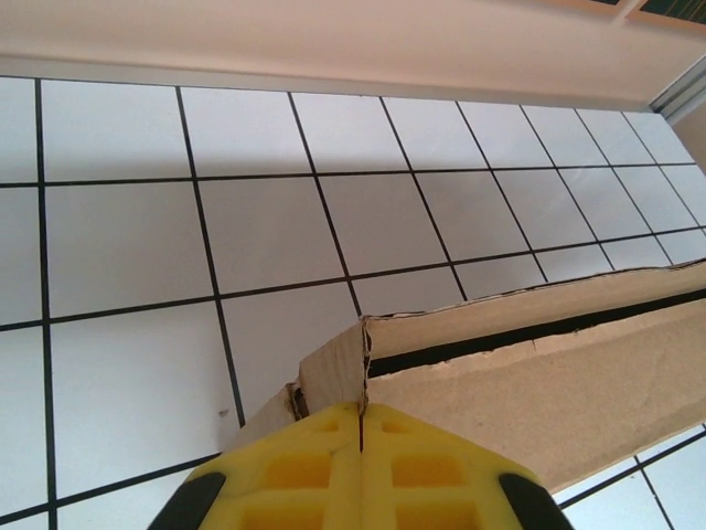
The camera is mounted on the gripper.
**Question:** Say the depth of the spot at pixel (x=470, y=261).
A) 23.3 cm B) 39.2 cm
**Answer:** B

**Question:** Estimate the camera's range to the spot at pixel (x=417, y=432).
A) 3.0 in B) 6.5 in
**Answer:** A

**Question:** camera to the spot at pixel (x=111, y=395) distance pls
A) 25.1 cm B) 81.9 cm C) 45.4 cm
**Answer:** A

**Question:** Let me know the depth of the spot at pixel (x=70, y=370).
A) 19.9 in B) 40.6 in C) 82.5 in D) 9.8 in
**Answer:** D

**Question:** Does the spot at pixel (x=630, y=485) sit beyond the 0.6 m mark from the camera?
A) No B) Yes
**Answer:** A

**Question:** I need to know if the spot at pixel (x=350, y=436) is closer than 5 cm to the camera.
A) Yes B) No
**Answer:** B

